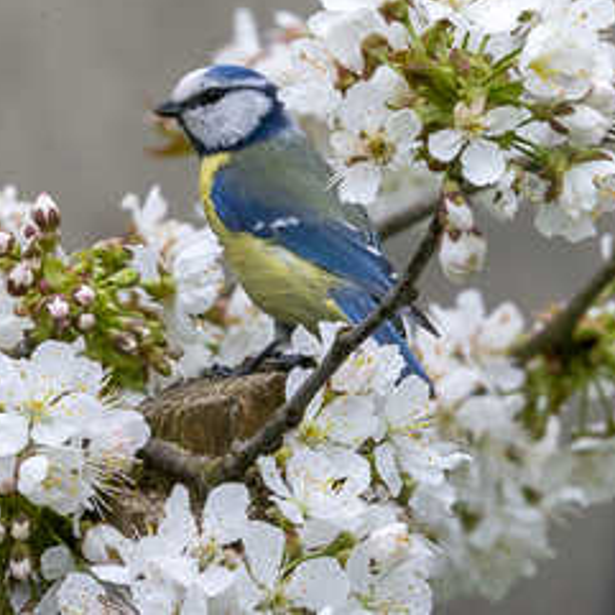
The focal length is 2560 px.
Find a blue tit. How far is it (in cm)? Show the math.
Pixel: (281, 210)
Endpoints: (192, 72), (427, 381)
Size in pixels = √((427 - 192)² + (381 - 72)²) = 388 px
True size ≈ 10.7 cm
Distance = focal length · true size / size in pixels = 2560 · 10.7 / 388 = 70.6 cm
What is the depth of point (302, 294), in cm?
68.2
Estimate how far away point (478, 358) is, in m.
0.72
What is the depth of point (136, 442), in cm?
55.2
